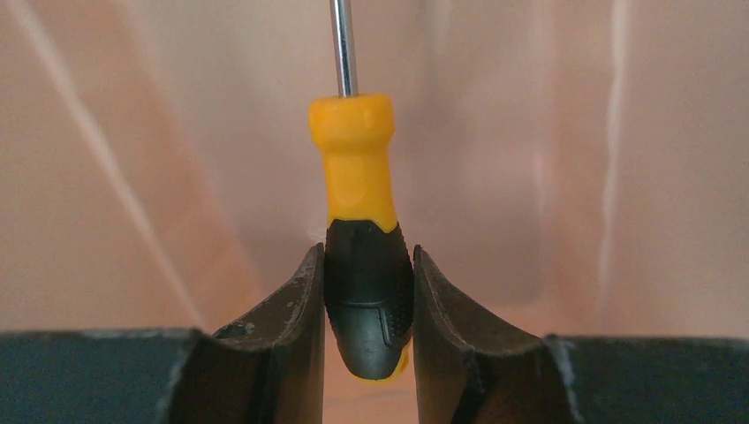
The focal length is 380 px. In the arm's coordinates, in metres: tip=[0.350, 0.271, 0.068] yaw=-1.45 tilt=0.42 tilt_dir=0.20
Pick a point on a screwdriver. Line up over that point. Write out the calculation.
Screwdriver: at (367, 271)
Going straight down, the gripper lands at: (373, 255)
Error right in the picture ≈ -0.001 m
Error up in the picture ≈ 0.010 m (measured parallel to the ground, though from here the point appears below the landing spot)
Picture right, in the arm's axes = (cos(yaw), sin(yaw)) = (cos(-1.45), sin(-1.45)) = (0.121, -0.993)
Picture up, in the arm's axes = (-sin(yaw), cos(yaw)) = (0.993, 0.121)
Move = error right × picture right + error up × picture up = -0.001 × (0.121, -0.993) + 0.010 × (0.993, 0.121) = (0.010, 0.002) m
New position = tip + move = (0.350, 0.271) + (0.010, 0.002) = (0.360, 0.273) m
Length of the move = √(0.010² + 0.002²) = 0.010 m
Lined up already (within 0.02 m)? 0.010 < 0.02, so yes
